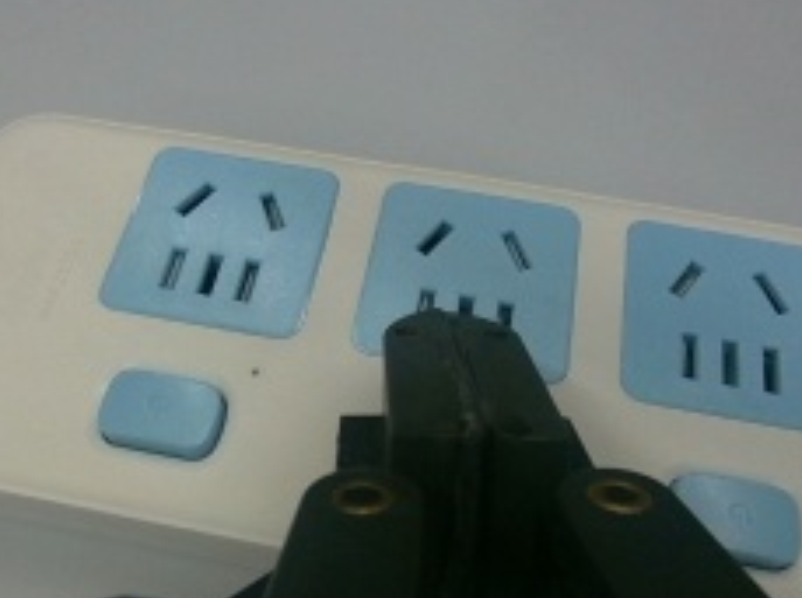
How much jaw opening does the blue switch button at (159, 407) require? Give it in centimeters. About 1.2cm.
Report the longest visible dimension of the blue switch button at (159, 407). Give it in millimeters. About 18mm.
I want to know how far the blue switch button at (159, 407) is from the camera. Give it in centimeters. About 11.3cm.
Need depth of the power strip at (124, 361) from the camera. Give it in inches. About 4.6in.
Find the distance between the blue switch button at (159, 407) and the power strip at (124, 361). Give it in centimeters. About 1.1cm.
